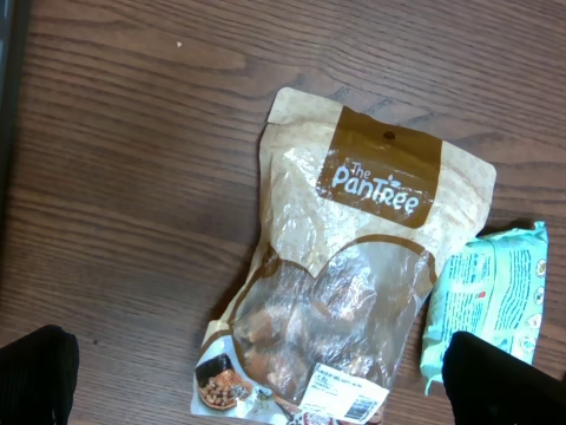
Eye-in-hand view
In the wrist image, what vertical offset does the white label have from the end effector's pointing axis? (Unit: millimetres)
146 mm down

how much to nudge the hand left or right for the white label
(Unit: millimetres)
59 mm to the right

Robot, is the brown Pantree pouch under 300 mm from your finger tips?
yes

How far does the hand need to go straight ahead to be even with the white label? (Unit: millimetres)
101 mm

